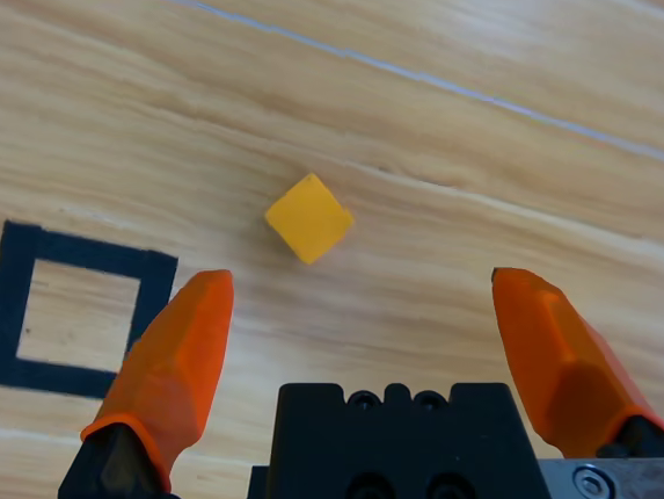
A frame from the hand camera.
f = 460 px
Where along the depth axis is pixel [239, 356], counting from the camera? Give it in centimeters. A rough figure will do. 30 cm
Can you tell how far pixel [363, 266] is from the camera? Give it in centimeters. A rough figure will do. 31 cm
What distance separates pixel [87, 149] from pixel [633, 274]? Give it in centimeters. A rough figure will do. 40 cm
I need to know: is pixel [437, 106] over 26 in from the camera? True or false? false
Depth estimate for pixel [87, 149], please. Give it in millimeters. 279 mm
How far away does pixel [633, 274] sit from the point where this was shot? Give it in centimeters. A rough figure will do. 34 cm
